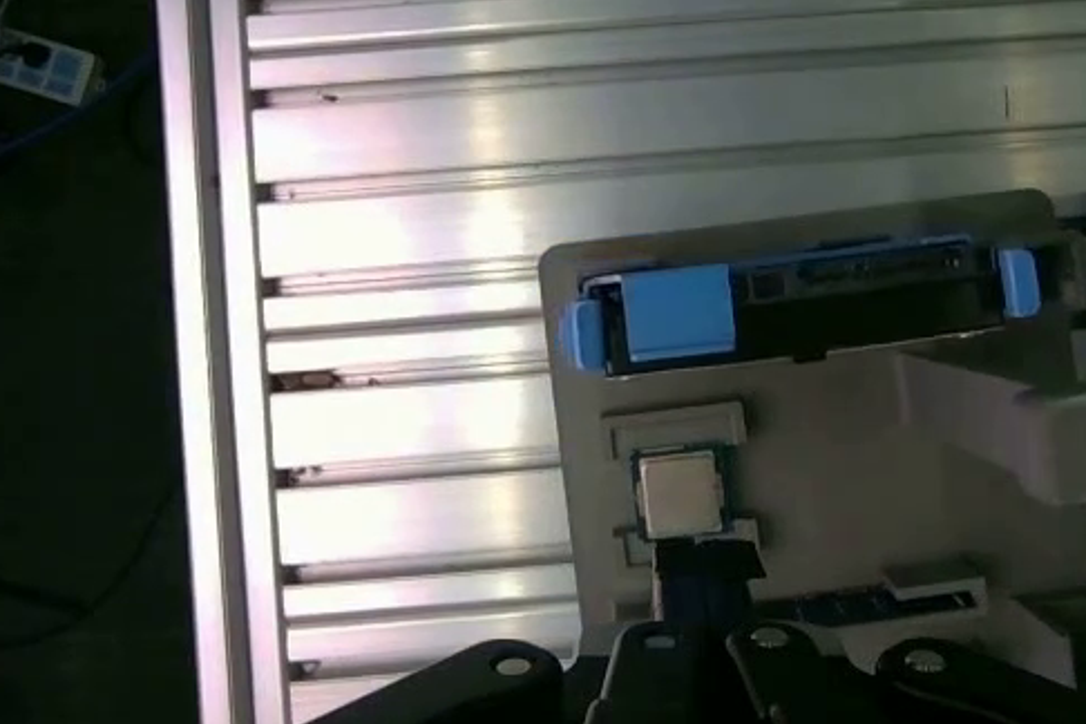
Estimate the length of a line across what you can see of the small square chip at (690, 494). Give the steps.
Real size ≈ 3.4 cm
Edges: (637, 498), (721, 492)
Size in pixels = √((721 − 637)² + (498 − 492)²) = 84 px
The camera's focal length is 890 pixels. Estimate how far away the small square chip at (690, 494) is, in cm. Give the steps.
Distance = focal length × real size ÷ size in pixels = 890 × 3.4 ÷ 84 = 36.0 cm
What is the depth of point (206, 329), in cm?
36.9
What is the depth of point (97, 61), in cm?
119.6
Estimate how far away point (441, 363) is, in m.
0.373
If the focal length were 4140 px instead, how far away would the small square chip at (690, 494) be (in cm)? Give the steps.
Distance = focal length × real size ÷ size in pixels = 4140 × 3.4 ÷ 84 = 167.6 cm
